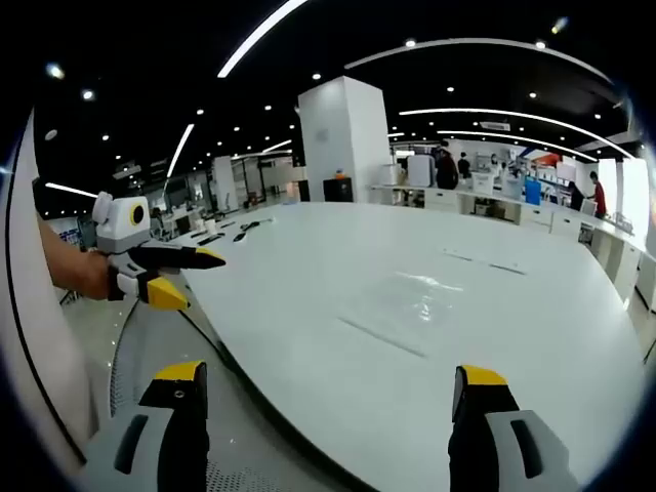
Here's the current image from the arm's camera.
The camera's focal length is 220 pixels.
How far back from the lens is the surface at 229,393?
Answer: Maybe 8.9 inches.
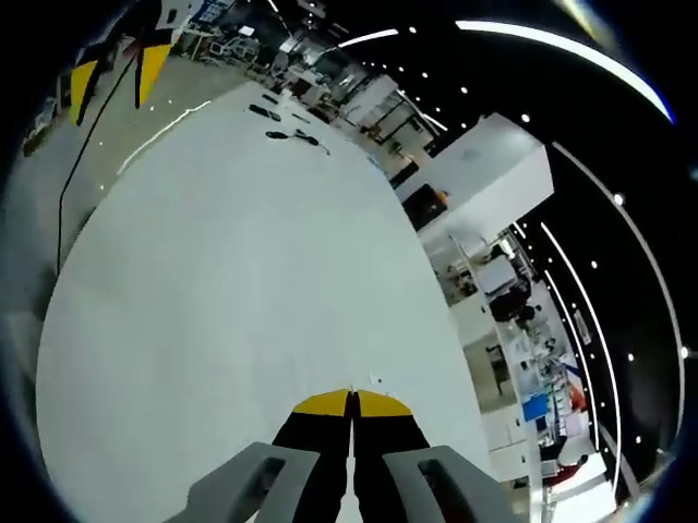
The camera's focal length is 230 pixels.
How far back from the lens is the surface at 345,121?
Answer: Maybe 208.1 inches.
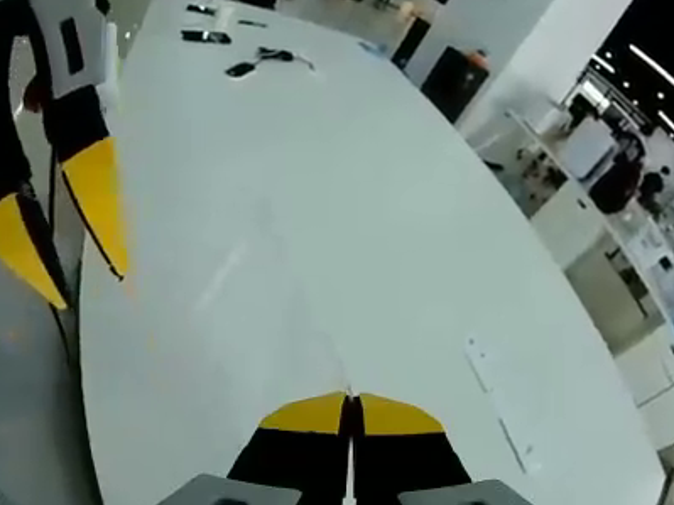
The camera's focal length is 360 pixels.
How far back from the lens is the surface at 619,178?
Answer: Maybe 71.9 inches.
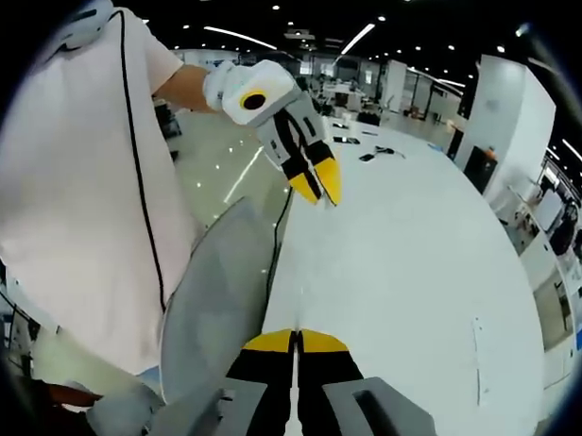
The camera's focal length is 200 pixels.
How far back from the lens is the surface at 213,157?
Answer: Maybe 125.3 inches.
